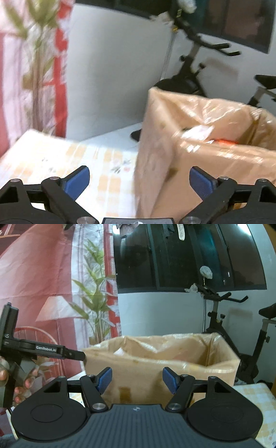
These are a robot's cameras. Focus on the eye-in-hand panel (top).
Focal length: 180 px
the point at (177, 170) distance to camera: 16cm
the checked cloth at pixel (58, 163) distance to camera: 40cm
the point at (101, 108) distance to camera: 133cm
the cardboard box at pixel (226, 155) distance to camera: 16cm
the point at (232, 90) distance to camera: 132cm
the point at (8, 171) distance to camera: 32cm
